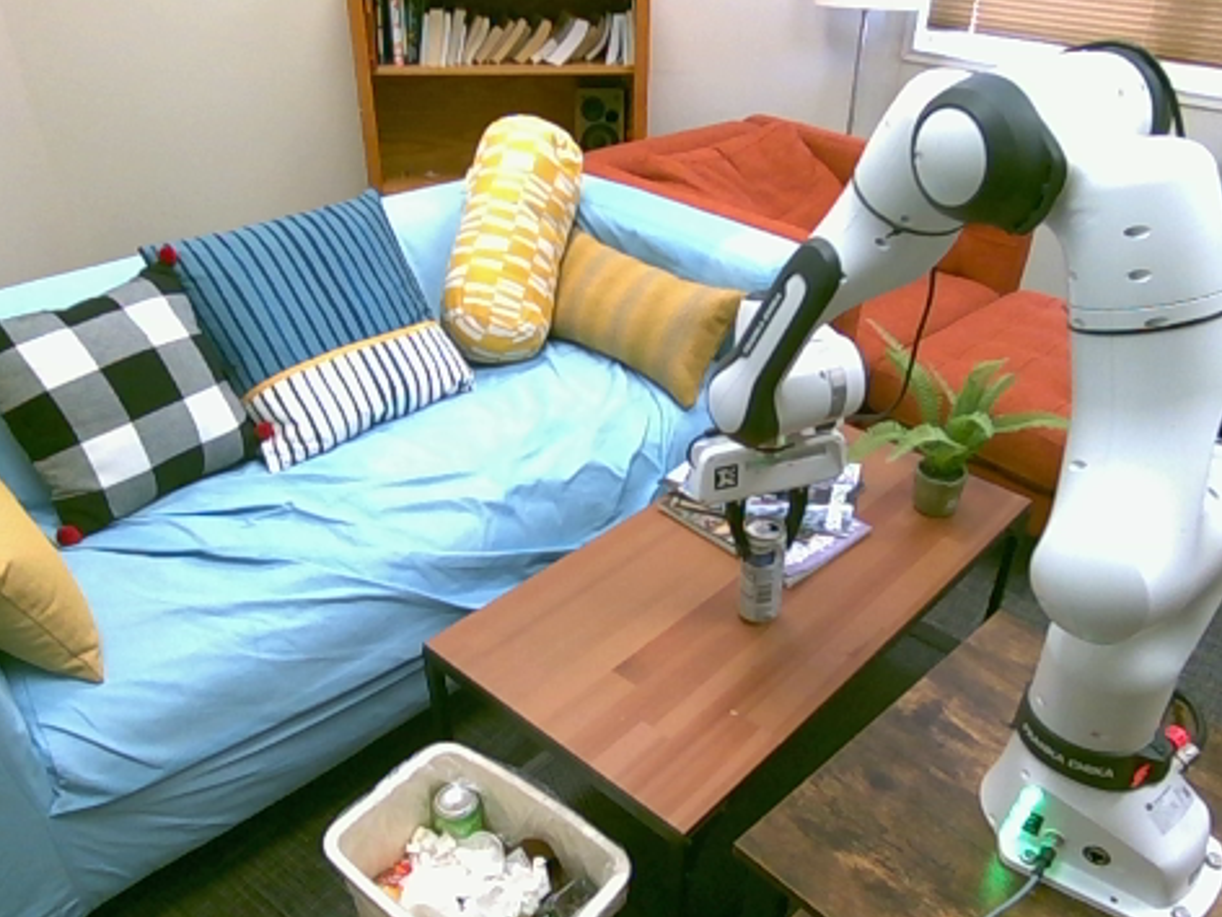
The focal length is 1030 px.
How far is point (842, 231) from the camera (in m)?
0.92
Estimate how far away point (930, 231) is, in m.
0.88
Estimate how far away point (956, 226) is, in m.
0.88
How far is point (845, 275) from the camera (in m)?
0.92
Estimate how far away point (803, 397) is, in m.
1.06
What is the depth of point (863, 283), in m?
0.93
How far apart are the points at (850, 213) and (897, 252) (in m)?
0.06
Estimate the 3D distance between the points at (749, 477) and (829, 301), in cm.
34.5
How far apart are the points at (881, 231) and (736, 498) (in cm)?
43.7
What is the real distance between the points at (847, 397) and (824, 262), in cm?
20.5
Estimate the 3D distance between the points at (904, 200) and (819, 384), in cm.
24.5
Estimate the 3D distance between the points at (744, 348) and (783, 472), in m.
0.27
